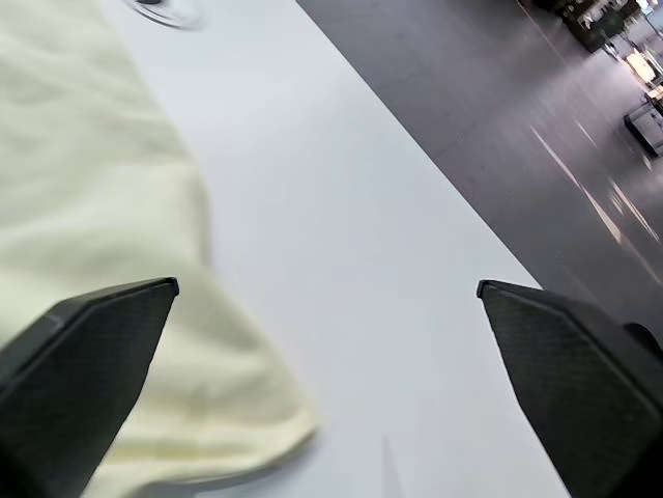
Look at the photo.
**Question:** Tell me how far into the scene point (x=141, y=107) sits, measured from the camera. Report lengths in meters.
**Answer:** 0.19 meters

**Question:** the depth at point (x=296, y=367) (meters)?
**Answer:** 0.17 meters

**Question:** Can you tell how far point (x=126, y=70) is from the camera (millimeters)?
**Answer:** 199 millimeters

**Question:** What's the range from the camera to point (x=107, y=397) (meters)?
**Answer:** 0.07 meters

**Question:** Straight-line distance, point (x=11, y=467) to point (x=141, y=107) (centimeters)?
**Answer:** 21 centimeters

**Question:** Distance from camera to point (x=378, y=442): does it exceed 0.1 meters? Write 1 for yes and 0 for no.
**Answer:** 1

